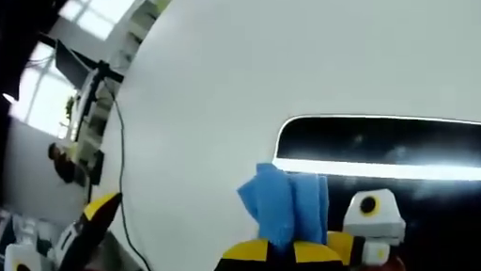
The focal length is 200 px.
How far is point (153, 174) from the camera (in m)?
0.24
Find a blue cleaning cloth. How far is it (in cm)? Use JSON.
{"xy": [288, 204], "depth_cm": 10.9}
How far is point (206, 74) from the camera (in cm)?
23.9
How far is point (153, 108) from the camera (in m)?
0.29
